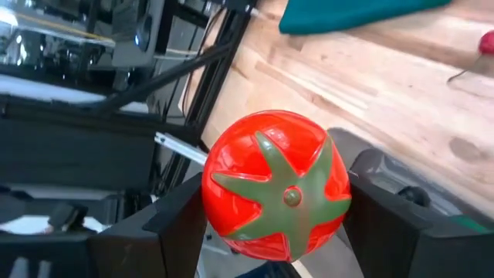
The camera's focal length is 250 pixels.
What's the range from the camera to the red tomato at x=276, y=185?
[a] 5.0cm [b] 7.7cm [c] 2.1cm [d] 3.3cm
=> [b]
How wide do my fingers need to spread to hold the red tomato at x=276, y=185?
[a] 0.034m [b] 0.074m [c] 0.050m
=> [c]
